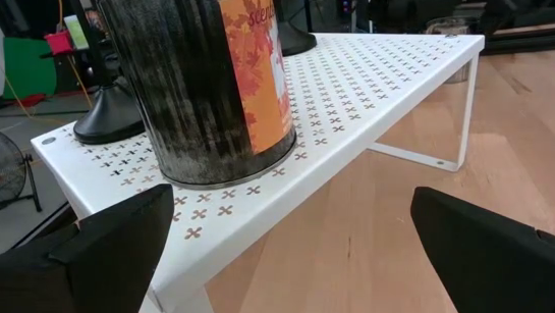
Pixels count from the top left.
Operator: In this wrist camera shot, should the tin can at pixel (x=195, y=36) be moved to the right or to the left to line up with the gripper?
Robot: right
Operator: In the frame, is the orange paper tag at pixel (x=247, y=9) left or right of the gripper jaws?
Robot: left
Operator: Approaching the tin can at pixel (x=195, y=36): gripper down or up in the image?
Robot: up
